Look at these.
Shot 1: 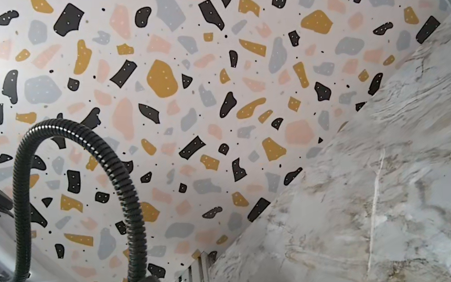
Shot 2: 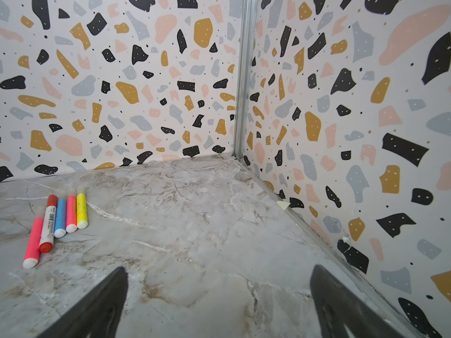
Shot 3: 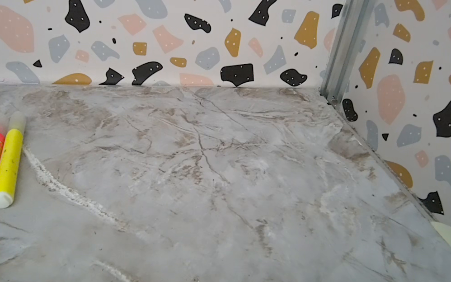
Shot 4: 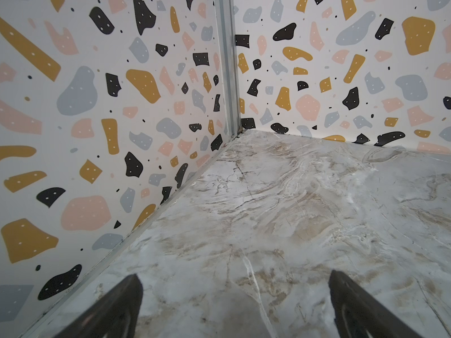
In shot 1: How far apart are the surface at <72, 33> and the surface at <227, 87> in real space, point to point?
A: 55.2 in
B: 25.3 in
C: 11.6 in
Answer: C
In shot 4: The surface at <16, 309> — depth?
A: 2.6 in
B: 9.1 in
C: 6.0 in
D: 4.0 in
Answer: B
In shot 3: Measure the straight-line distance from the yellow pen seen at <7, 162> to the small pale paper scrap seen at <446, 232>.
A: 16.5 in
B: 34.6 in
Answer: A
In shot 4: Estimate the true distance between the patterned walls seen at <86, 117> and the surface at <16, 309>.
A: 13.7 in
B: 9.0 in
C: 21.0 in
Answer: B
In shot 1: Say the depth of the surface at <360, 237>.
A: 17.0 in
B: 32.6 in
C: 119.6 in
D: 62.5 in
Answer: A
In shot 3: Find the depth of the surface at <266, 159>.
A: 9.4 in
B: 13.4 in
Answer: B
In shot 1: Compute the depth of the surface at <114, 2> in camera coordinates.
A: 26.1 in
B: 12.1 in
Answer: A
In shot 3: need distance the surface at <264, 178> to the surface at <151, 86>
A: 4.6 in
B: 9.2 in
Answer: B
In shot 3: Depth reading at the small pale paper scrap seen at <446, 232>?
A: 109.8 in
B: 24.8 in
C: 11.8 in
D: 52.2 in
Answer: C
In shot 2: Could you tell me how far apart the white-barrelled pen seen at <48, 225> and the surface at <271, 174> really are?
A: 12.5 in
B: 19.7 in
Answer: B
